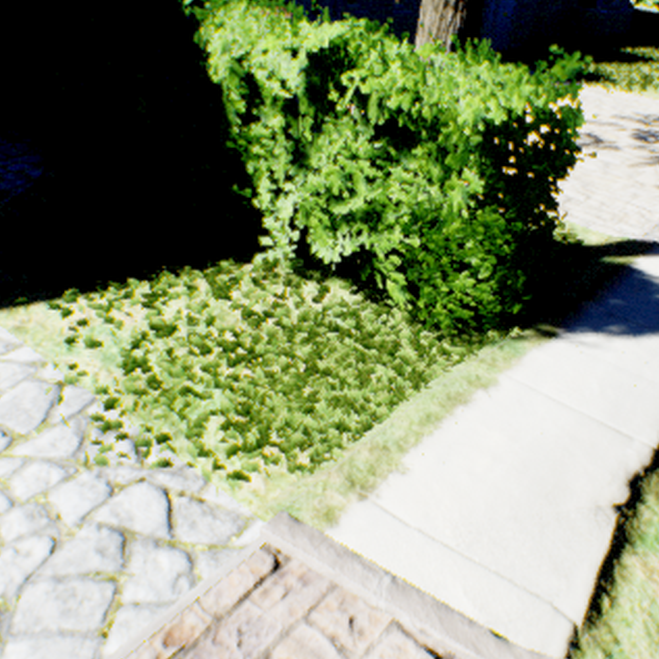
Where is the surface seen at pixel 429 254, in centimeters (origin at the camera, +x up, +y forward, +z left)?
(64, 554, -88)

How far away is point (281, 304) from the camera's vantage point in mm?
5884

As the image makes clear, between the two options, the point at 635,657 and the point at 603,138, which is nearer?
the point at 635,657

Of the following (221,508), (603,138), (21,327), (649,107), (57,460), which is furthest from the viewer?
(649,107)

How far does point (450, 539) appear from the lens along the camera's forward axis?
3731 mm

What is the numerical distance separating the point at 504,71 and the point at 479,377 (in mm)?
2250

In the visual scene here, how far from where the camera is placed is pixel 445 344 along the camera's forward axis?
5.48m

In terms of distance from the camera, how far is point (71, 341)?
5356 mm

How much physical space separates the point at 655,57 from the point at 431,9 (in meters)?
21.0

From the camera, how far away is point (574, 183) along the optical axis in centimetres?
953

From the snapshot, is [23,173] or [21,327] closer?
[21,327]

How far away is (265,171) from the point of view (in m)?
6.14

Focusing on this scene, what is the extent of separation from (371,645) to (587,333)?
11.6 ft

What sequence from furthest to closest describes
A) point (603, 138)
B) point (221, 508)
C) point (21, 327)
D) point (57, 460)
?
point (603, 138) > point (21, 327) > point (57, 460) > point (221, 508)

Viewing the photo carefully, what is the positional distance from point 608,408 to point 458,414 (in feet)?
3.83

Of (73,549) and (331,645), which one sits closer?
(331,645)

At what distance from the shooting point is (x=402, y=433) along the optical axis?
447 centimetres

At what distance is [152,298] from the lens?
19.2 ft

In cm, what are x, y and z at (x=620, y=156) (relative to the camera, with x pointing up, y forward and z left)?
(303, 1099, -513)

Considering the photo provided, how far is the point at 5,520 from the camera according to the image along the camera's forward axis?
3903mm

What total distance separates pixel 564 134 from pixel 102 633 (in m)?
4.77

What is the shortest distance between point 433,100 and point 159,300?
2.88m

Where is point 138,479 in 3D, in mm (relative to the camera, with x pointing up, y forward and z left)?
(-883, 4191, 1108)
